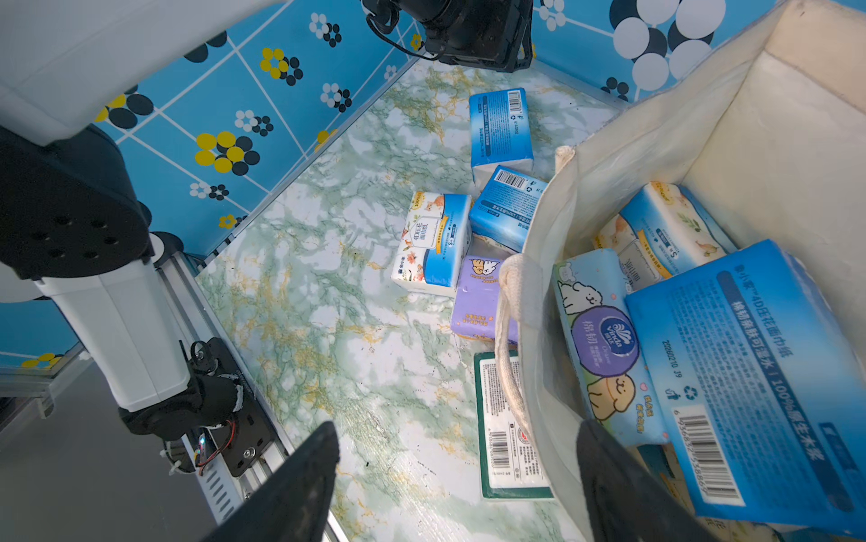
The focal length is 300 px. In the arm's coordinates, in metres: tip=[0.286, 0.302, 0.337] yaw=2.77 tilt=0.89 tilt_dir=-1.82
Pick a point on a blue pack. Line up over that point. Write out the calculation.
Blue pack: pixel (749, 375)
Going straight down, the gripper lands at: (487, 418)
Gap right in the picture ≈ 0.158 m
Gap up in the picture ≈ 0.027 m
Picture right, in the arm's axes = (cos(yaw), sin(yaw)) = (cos(2.77), sin(2.77)) = (-0.932, 0.363)
Picture up, in the arm's axes = (-sin(yaw), cos(yaw)) = (-0.363, -0.932)
Move = gap right · picture right + gap up · picture up = 0.158 · (-0.932, 0.363) + 0.027 · (-0.363, -0.932) = (-0.157, 0.032) m
Target = tip + move = (0.286, 0.302) + (-0.157, 0.032) = (0.129, 0.334) m
Length of the move = √((-0.157)² + 0.032²) = 0.160 m
Lined up already (within 0.02 m)? 0.160 ≥ 0.02, so no
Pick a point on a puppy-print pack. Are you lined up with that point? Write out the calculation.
Puppy-print pack: pixel (604, 348)
Going straight down, the gripper lands at: (487, 418)
Gap right in the picture ≈ 0.099 m
Gap up in the picture ≈ 0.051 m
Picture right, in the arm's axes = (cos(yaw), sin(yaw)) = (cos(2.77), sin(2.77)) = (-0.932, 0.363)
Picture up, in the arm's axes = (-sin(yaw), cos(yaw)) = (-0.363, -0.932)
Move = gap right · picture right + gap up · picture up = 0.099 · (-0.932, 0.363) + 0.051 · (-0.363, -0.932) = (-0.111, -0.012) m
Target = tip + move = (0.286, 0.302) + (-0.111, -0.012) = (0.175, 0.290) m
Length of the move = √((-0.111)² + (-0.012)²) = 0.112 m
Lined up (within 0.02 m)? 0.112 ≥ 0.02, so no
